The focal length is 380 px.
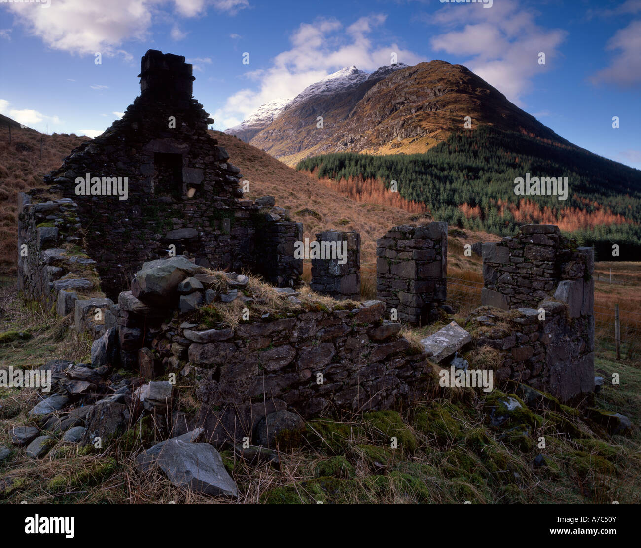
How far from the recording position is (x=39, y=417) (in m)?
3.32

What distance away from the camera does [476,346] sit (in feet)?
19.1

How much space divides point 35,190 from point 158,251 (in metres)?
3.56

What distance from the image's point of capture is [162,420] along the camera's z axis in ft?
10.0

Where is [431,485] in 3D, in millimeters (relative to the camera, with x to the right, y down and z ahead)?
(938, 1783, 3211)

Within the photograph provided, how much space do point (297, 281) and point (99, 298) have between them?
6.17 meters

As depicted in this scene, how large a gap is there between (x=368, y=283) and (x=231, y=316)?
425 inches

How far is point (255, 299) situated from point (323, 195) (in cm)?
3581

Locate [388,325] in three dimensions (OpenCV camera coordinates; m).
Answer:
(0.82, 0.62, 4.54)

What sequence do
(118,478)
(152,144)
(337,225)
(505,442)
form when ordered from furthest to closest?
(337,225), (152,144), (505,442), (118,478)

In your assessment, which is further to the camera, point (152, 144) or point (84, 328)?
point (152, 144)

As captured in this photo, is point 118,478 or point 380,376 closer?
point 118,478

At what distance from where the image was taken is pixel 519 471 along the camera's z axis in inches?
149

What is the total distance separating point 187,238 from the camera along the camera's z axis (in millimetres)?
11609

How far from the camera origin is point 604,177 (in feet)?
196

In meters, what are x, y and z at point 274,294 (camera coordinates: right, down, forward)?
(-0.45, 0.21, 3.76)

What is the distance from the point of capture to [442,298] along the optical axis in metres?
9.58

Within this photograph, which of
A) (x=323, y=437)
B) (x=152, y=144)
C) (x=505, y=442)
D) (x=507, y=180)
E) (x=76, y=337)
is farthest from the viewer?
(x=507, y=180)

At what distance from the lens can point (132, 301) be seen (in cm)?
380

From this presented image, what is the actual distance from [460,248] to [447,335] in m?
22.8

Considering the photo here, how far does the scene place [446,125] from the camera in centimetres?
6366

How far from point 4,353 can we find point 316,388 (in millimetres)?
5073
